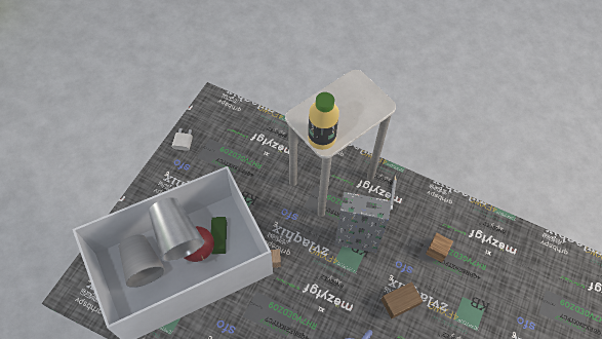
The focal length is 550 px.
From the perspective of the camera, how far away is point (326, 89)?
1020mm

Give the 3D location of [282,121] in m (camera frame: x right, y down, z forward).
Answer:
(-0.042, -0.110, 1.296)

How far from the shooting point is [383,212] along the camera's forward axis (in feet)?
3.281

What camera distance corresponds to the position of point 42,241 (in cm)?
203.3

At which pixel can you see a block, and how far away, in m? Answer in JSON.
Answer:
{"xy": [218, 234], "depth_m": 1.122}

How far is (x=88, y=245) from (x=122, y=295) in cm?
11.6

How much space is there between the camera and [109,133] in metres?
2.263

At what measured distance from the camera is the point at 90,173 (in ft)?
7.129

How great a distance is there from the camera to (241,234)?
1.153 m

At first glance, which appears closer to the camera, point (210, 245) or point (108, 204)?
point (210, 245)

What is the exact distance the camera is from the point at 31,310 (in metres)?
1.912

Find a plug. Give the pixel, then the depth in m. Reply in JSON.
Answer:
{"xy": [183, 140], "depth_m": 1.246}

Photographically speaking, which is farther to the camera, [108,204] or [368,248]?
[108,204]

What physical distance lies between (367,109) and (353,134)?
0.061 metres

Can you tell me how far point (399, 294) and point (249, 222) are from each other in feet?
1.068

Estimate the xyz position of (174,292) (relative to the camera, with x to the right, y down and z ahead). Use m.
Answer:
(-0.245, 0.239, 1.092)

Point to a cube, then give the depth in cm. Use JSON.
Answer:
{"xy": [439, 248], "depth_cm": 110.5}

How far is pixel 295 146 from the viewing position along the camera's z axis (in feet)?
3.523

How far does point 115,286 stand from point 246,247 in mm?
261
